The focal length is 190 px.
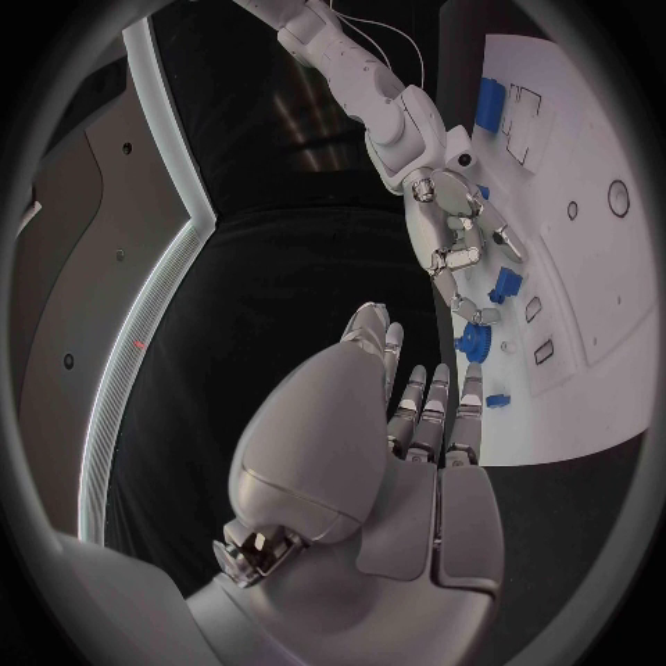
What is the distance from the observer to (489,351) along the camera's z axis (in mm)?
182
